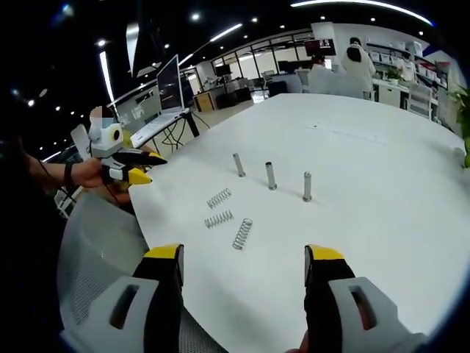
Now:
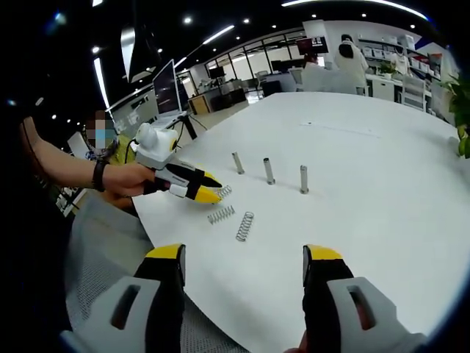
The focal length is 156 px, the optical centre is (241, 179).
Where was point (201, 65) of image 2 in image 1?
[208, 62]
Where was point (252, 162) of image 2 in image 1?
[255, 164]
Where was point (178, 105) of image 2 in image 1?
[180, 102]
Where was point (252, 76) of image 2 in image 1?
[259, 76]
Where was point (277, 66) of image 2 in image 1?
[283, 66]
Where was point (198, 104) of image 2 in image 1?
[203, 101]
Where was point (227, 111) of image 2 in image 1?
[232, 109]
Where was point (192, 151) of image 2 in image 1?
[193, 150]
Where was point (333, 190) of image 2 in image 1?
[337, 199]
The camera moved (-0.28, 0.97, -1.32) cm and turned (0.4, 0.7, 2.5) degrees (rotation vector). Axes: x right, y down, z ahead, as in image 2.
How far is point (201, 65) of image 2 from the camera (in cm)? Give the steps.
Match in image 1: (208, 62)
Lens distortion: too large to triangulate
Estimated depth ≈ 493.4 cm
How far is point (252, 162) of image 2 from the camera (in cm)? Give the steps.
Match in image 1: (255, 164)
Lens distortion: small
With the camera's turn undone = (255, 164) rotated by (-0.4, -0.7, -2.5) degrees = (252, 165)
Disparity in y = 165 - 162 = 3 px, too small to triangulate
Estimated depth ≈ 40.3 cm
